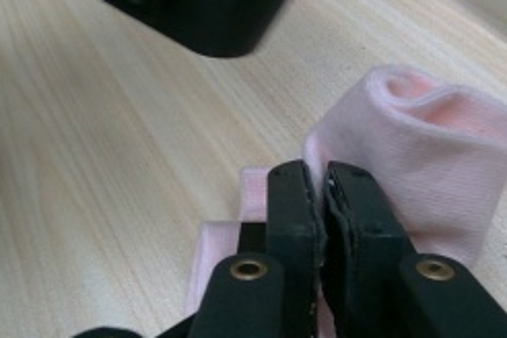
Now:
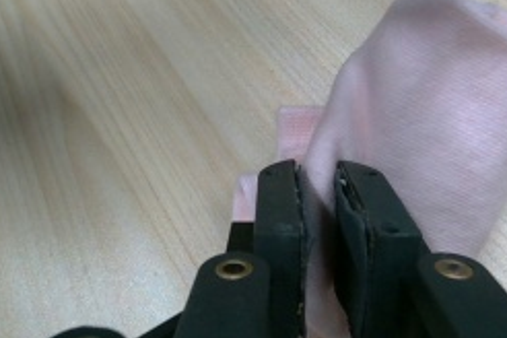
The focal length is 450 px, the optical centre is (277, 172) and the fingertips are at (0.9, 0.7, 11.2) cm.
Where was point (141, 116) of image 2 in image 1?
[111, 173]
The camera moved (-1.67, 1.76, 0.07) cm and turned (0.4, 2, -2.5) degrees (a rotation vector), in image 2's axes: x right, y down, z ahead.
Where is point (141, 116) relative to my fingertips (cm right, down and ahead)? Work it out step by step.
In image 1: (111, 173)
Lens distortion: small
Corrected for the turn = (111, 173) rotated by (-0.4, -2, 2.5) degrees = (93, 168)
Parallax in y = 168 - 116 = 52 px
Pixels from centre = 168 - 172 = -4 px
Depth = (focal length * move down - pixels from centre * move ahead) / parallax = (450 * 1.76 - (-4) * 0.07) / 52 = (792 - (-0.28)) / 52 = 792.28 / 52 = 15.2 cm
Right of the camera = (x - centre x) * depth / focal length = (141 - 277) * 15.2 / 450 = -4.6 cm
Down from the camera = (y - centre y) * depth / focal length = (116 - 172) * 15.2 / 450 = -1.9 cm
From the fingertips = (right, down, depth) - fingertips = (-4.6, -1.9, 15.2) - (0.9, 0.7, 11.2) = (-5.5, -2.6, 4.0) cm
Between the fingers? no
